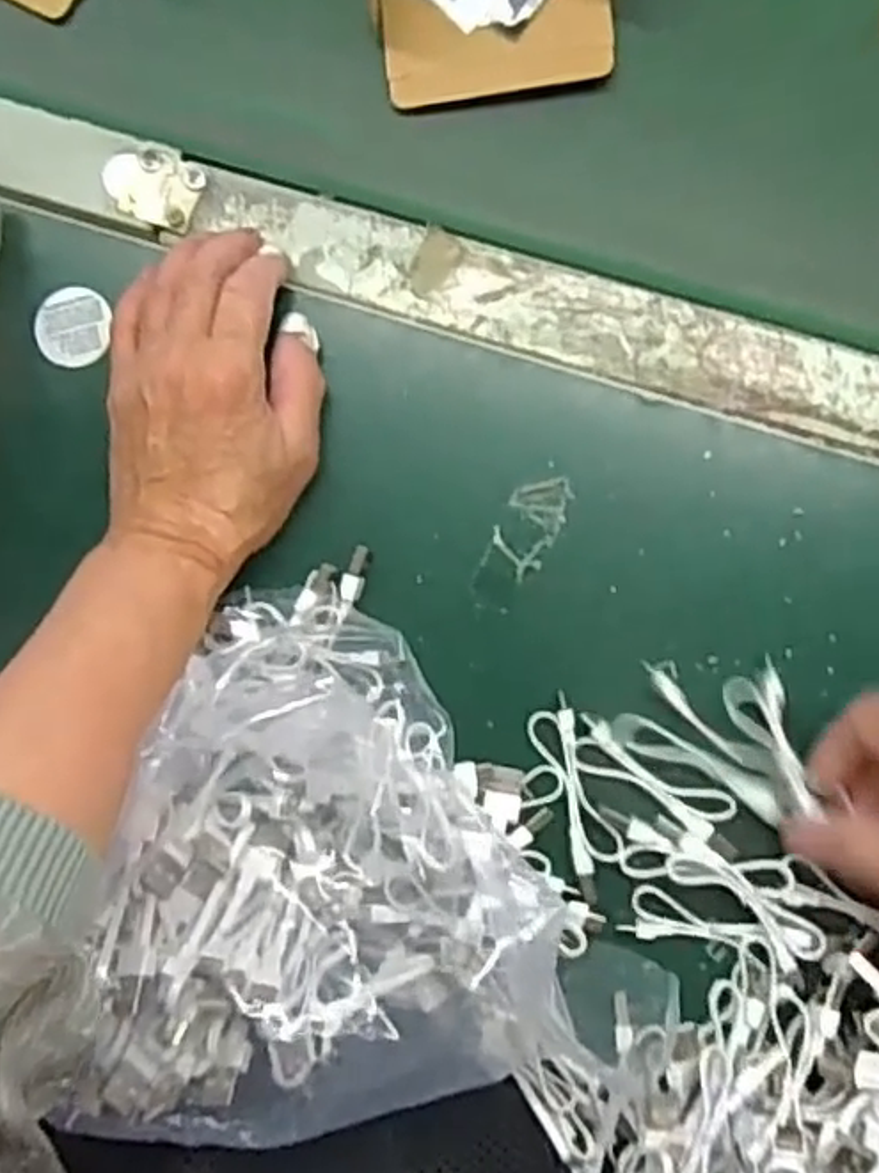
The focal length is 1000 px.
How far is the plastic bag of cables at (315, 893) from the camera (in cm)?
36.5
